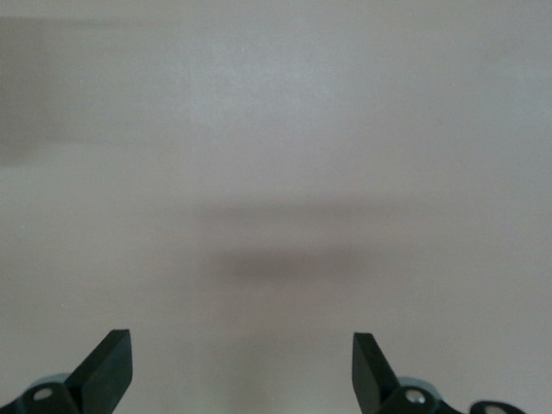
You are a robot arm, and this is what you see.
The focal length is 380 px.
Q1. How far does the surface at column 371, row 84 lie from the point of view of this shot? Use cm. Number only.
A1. 55.0

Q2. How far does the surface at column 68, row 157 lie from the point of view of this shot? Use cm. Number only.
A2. 56.4

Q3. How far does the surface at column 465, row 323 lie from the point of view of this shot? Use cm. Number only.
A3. 62.4

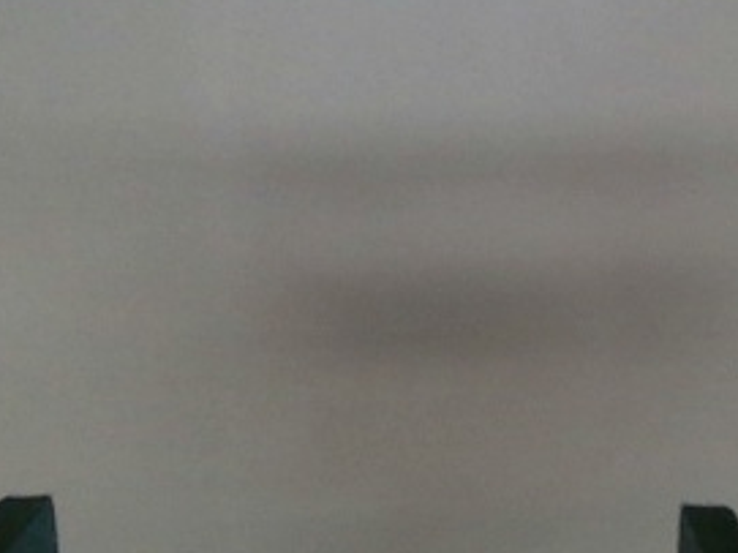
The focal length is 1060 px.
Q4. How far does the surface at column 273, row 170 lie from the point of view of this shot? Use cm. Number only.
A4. 58.6

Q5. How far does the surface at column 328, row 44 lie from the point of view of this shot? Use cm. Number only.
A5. 56.3

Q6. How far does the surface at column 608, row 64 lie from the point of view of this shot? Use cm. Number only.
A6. 55.5

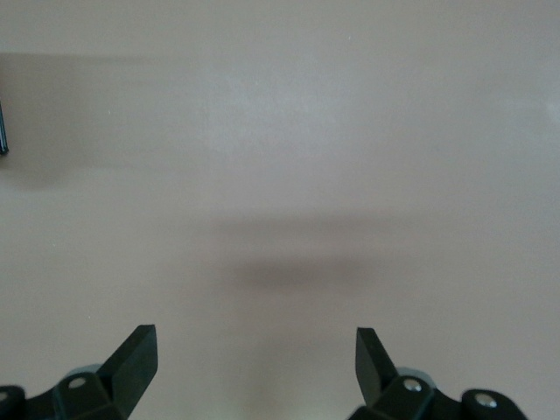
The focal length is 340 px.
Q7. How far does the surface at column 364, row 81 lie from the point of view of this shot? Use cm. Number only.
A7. 53.5

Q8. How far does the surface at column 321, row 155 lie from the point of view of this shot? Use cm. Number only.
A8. 55.2

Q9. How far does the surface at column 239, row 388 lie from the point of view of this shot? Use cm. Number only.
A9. 61.6

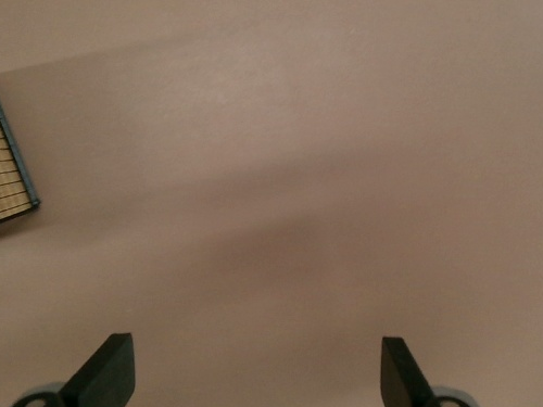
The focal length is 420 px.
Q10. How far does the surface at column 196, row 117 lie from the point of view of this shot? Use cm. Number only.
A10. 49.7

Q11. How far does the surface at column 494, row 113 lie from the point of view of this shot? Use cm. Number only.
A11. 51.1

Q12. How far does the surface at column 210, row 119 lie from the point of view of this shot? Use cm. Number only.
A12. 49.8

